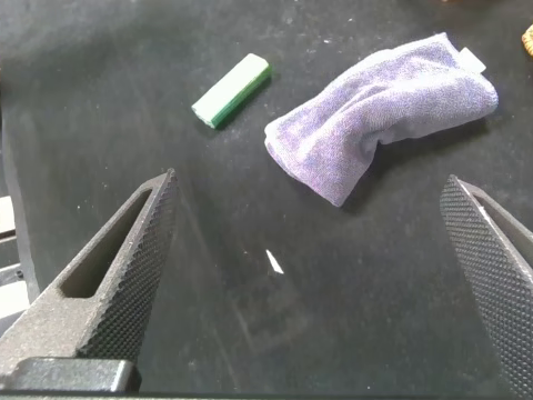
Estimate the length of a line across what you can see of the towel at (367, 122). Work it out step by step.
Real size ≈ 16.3 cm
Endpoints: (287, 172), (463, 63)
Size in pixels = √((463 - 287)² + (172 - 63)²) = 207 px
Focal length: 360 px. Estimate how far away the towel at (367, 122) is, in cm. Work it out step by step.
Depth = focal length × real size / size in pixels = 360 × 16.3 / 207 = 28.3 cm
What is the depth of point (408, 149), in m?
0.289
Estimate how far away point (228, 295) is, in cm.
27.1
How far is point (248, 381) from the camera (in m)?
0.241
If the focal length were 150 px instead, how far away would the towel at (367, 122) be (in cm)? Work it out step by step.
Depth = focal length × real size / size in pixels = 150 × 16.3 / 207 = 11.8 cm
